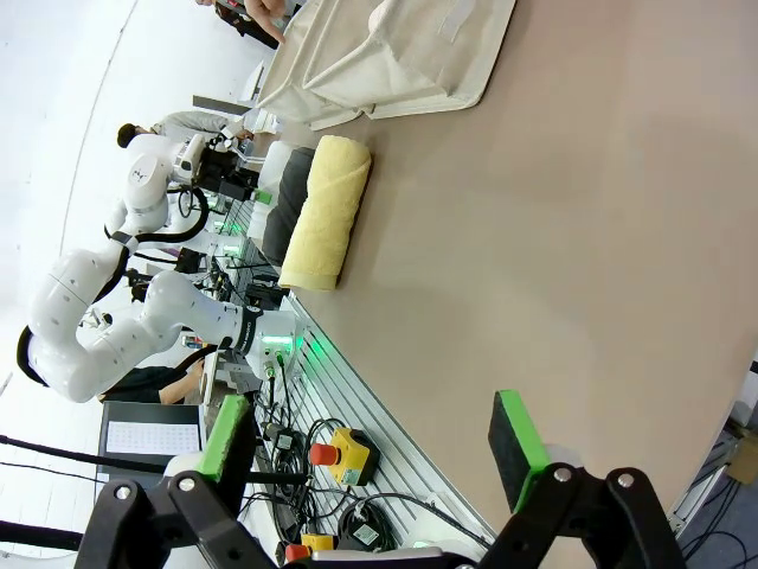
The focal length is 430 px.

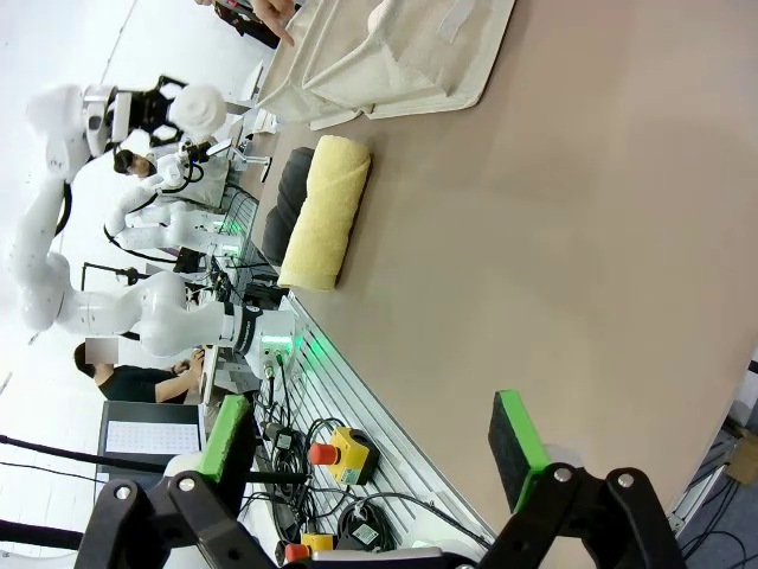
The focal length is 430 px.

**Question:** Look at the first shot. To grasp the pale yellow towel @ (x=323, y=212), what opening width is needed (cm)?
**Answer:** 7.3 cm.

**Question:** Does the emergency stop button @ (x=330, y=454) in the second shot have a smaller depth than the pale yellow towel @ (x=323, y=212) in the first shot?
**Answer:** No.

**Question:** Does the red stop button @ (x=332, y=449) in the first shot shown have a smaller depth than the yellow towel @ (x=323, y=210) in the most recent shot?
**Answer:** No.

